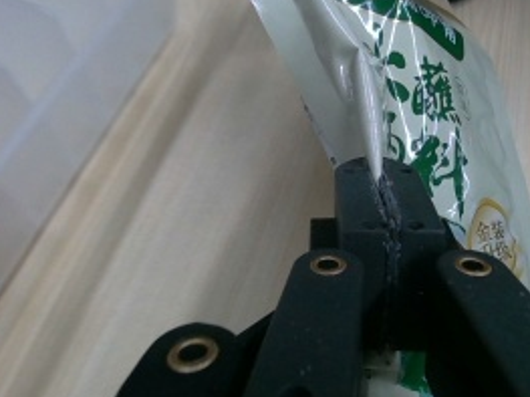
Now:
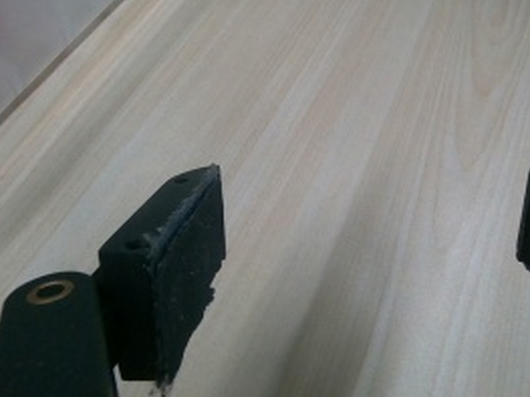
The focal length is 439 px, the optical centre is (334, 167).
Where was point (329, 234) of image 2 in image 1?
hidden
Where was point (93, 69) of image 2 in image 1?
[68, 245]
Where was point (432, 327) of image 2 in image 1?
out of view
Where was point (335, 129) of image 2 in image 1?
hidden
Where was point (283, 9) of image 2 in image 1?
[248, 135]
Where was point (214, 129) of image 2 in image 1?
[194, 287]
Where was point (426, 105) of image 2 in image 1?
hidden
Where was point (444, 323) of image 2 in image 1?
out of view
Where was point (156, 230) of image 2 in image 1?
on the gripper
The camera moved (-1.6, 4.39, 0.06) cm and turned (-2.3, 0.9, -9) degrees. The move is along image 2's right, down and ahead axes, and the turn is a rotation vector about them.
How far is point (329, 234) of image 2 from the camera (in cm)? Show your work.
In image 1: hidden, so can't triangulate
Depth by eye ≈ 15.5 cm
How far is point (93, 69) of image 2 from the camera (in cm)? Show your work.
In image 1: (68, 245)
Lens distortion: small
Corrected for the turn = (68, 245) rotated by (2.3, -0.9, 9) degrees = (52, 184)
Disparity in y = 184 - 69 = 115 px
Pixels from centre = 184 - 167 = 17 px
Depth = (focal length * move down - pixels from centre * move ahead) / disparity = (439 * 4.39 - 17 * 0.06) / 115 = (1927.21 - 1.02) / 115 = 1926.19 / 115 = 16.7 cm
